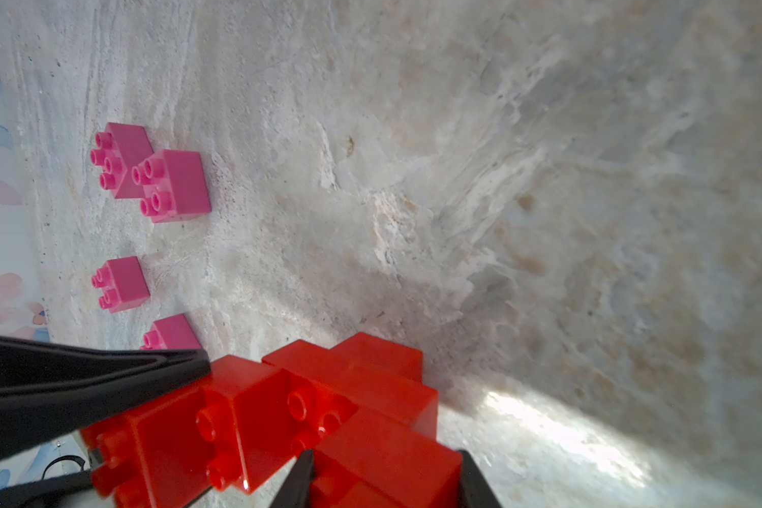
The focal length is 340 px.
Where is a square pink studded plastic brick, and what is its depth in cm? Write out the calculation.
Position in the image: (169, 174)
Endpoints: (144, 191), (204, 178)
Apparent size = √((204 - 144)² + (191 - 178)²) = 61 px
Actual size ≈ 3.4 cm
Distance = focal length × actual size / apparent size = 340 × 3.4 / 61 = 19.0 cm
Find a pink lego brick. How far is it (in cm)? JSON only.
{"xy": [121, 282], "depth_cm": 25.2}
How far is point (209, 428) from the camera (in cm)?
10.3
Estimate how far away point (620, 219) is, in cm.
8.9
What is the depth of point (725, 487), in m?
0.087
